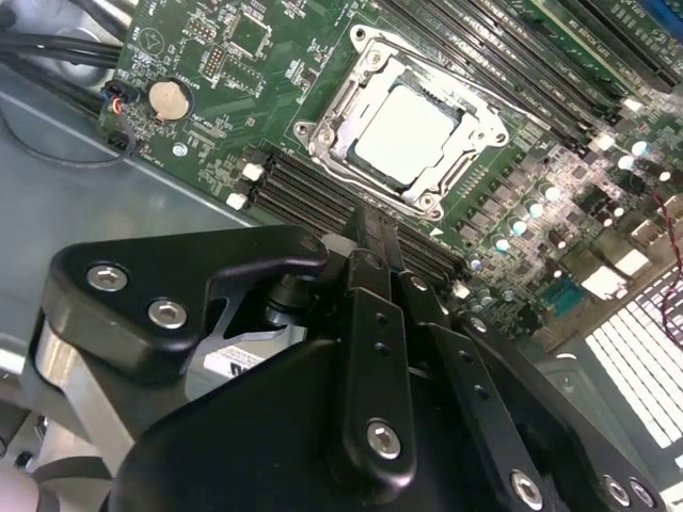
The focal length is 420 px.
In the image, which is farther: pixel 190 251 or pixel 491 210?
pixel 491 210

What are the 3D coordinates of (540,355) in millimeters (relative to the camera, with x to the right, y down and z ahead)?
(134, 68, 281)

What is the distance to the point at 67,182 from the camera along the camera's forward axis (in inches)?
7.65

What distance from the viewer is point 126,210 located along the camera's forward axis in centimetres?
20.5

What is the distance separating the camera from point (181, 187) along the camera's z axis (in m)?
0.25

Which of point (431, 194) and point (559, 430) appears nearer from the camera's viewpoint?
point (559, 430)

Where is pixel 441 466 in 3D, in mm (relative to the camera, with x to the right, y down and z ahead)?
(17, 36, 70)

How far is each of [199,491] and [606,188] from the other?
27.6 cm

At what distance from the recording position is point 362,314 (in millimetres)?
91

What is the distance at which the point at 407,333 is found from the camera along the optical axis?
0.350 ft

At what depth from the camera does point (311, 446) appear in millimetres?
64

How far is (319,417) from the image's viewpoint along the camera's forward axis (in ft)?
0.23

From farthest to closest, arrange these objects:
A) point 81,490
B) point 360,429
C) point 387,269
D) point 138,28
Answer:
point 81,490, point 138,28, point 387,269, point 360,429

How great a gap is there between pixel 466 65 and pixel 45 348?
8.46 inches

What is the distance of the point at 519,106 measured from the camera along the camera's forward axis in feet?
0.74

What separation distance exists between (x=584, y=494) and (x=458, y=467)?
0.03m

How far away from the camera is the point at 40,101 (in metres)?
0.23

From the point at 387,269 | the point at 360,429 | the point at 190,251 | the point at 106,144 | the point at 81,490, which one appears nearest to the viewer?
the point at 360,429

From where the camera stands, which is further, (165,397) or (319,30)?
(319,30)

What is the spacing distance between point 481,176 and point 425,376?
0.18 meters

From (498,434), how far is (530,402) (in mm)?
28

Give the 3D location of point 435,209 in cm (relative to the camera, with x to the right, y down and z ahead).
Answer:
(5.9, -2.7, 25.8)

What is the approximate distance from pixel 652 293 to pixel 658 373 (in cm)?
4.8
